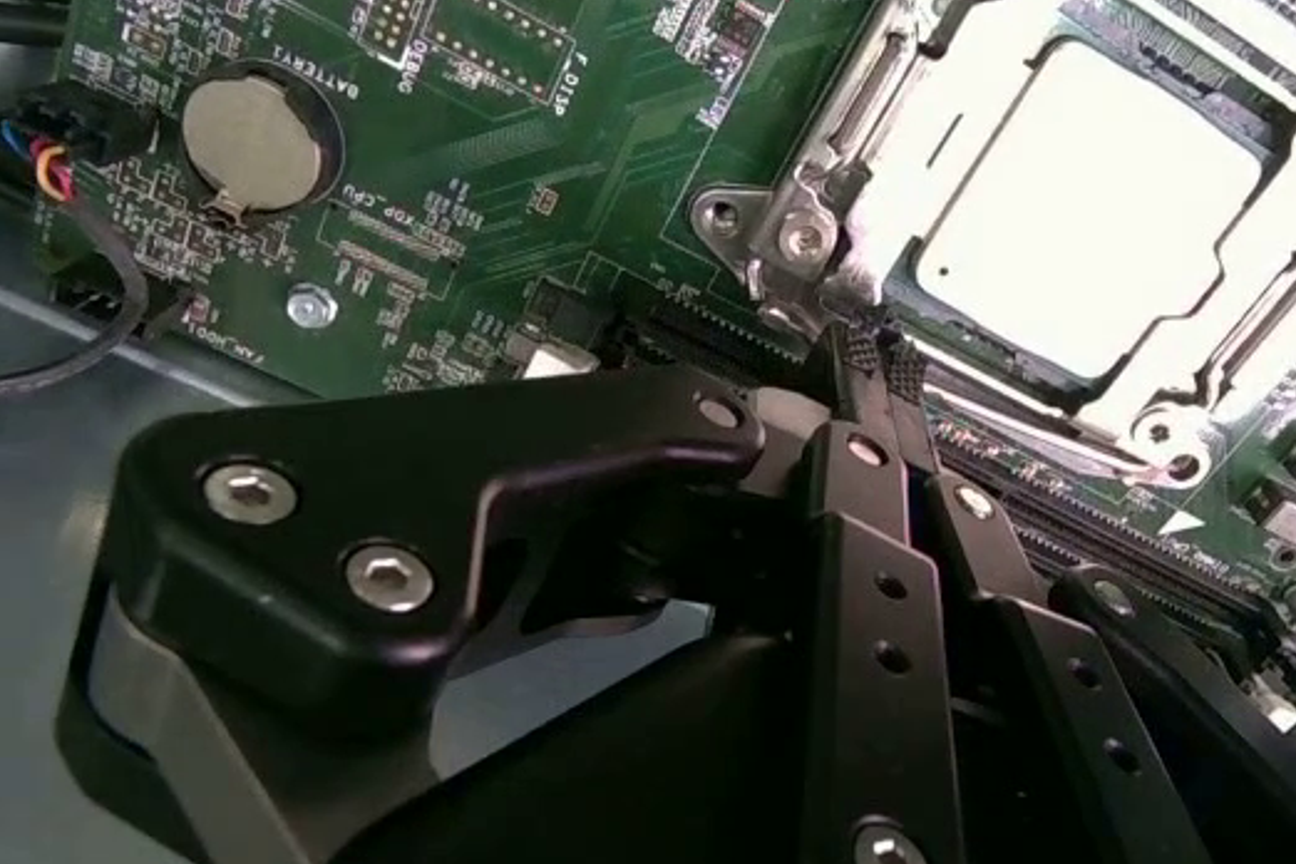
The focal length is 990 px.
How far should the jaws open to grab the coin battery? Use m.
0.023 meters
